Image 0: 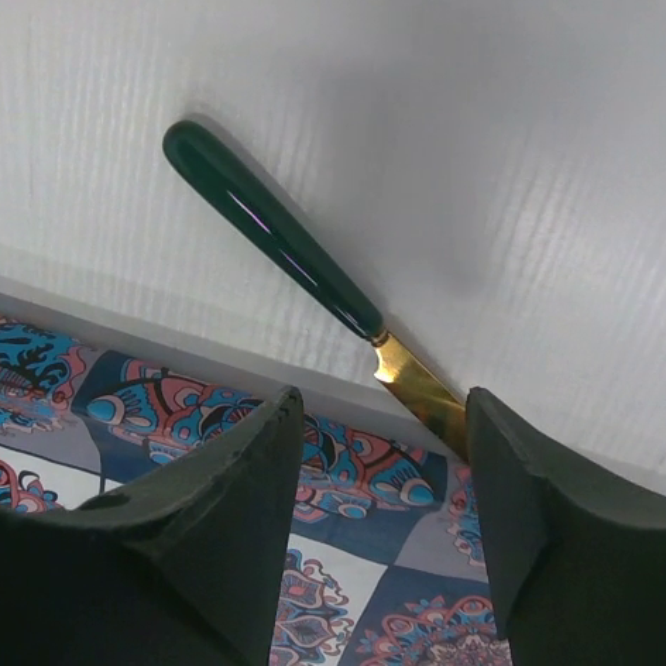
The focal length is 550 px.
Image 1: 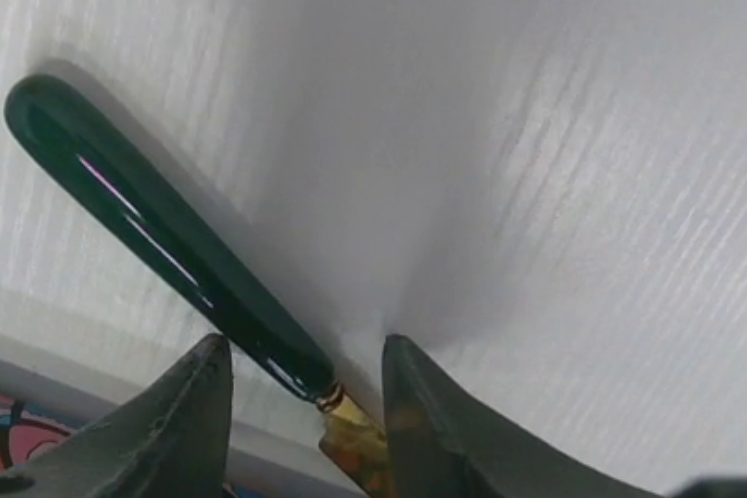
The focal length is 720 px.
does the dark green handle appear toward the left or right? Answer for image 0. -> left
